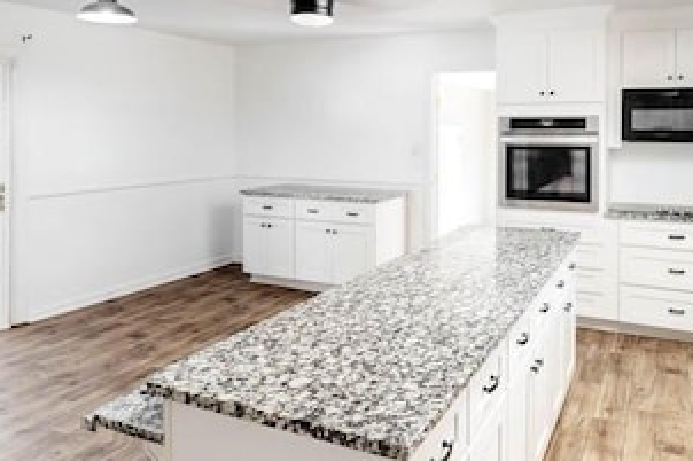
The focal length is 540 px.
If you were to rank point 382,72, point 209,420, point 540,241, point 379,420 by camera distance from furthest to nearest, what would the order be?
point 382,72 → point 540,241 → point 209,420 → point 379,420

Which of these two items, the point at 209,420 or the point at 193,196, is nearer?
the point at 209,420

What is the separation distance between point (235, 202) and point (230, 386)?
522 centimetres

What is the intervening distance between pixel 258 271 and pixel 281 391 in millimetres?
4422

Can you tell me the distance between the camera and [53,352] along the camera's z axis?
4443mm

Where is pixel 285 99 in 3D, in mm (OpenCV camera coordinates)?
(-578, -1432, 5943)

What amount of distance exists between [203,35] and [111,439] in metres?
3.75

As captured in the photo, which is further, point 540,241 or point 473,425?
point 540,241

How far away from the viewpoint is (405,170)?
17.3 ft

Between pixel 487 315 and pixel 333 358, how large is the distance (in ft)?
1.69

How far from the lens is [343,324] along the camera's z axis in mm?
1817

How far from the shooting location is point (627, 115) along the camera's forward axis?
11.7 feet

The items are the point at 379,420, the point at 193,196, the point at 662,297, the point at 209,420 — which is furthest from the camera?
the point at 193,196

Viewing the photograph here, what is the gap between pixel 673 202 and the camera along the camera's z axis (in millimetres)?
3800

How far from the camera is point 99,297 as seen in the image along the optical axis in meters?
5.51

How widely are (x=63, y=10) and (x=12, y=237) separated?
5.81 ft

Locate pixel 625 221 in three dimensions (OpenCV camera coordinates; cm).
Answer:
(198, -5, 353)

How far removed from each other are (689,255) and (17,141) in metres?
5.02

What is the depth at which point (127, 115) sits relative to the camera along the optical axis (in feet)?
18.0

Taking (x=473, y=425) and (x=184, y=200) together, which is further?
(x=184, y=200)

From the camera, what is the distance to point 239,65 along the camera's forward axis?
6.25m

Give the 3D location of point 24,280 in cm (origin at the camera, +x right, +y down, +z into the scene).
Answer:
(-230, 28, 503)

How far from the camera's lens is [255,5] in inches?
156
